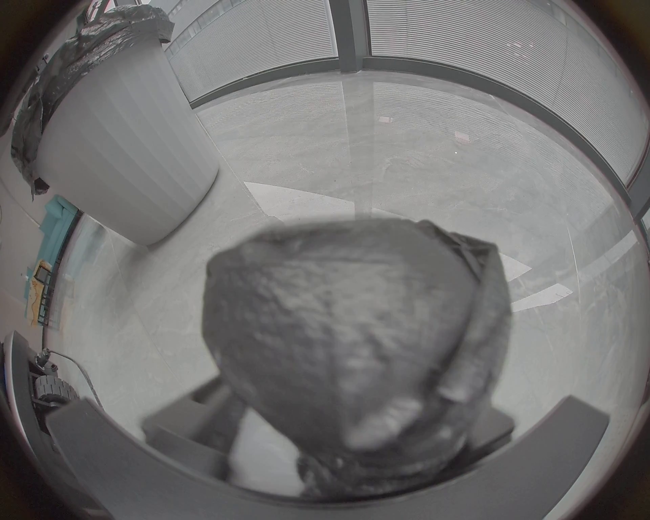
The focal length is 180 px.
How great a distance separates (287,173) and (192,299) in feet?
0.546

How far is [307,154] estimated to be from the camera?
0.200 meters

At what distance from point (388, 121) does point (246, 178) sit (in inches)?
8.68

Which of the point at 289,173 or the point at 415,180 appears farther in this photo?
the point at 289,173

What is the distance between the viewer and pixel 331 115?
0.243 meters

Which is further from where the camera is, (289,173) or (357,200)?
(289,173)

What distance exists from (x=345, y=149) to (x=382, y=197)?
8.9 cm

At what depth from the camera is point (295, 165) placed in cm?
19.3

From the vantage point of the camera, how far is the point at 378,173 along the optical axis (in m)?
0.166

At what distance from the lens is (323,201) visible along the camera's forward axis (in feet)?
0.520

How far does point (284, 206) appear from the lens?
16.4 centimetres

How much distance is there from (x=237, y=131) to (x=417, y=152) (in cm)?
34.8

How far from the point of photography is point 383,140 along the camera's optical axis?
0.619ft

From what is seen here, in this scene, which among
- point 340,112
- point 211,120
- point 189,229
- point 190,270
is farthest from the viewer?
point 211,120

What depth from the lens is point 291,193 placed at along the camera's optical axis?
0.171 metres

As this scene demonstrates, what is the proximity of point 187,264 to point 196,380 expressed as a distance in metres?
0.113

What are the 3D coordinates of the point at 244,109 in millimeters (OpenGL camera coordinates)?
(-232, 432, -372)

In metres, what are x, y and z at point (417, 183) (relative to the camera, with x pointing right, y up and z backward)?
(0.090, 0.076, -0.152)

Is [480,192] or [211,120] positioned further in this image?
[211,120]

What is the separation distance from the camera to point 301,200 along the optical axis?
0.536ft

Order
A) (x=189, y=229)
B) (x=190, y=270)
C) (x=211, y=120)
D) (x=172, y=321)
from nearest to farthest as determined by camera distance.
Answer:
(x=172, y=321) → (x=190, y=270) → (x=189, y=229) → (x=211, y=120)

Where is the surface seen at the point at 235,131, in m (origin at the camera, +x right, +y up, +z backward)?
(-0.194, 0.276, -0.295)

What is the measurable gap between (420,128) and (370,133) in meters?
0.077
